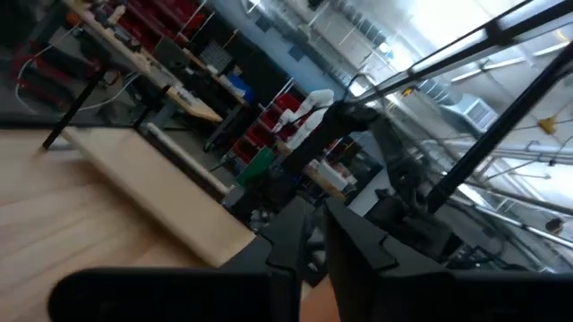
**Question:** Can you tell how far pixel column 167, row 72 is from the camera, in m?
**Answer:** About 2.329 meters

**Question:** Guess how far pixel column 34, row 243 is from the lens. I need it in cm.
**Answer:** About 31.0 centimeters

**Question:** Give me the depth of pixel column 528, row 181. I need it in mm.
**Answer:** About 3743 millimeters

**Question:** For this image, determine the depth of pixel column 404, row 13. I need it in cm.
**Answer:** About 320.5 centimeters

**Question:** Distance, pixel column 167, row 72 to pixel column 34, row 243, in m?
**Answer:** About 2.289 meters

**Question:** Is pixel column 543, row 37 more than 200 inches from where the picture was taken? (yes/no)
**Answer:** No

